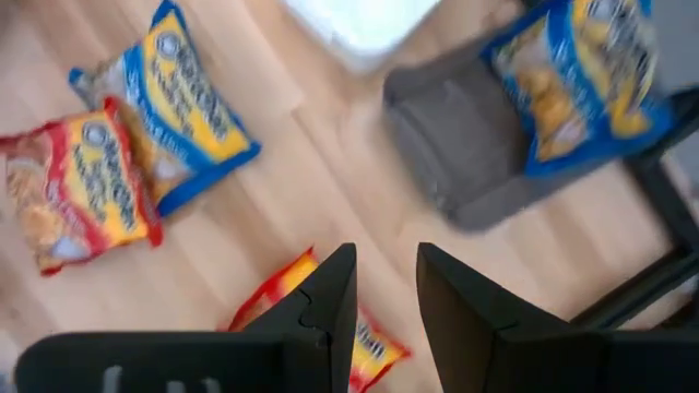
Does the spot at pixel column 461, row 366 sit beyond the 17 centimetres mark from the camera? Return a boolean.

False

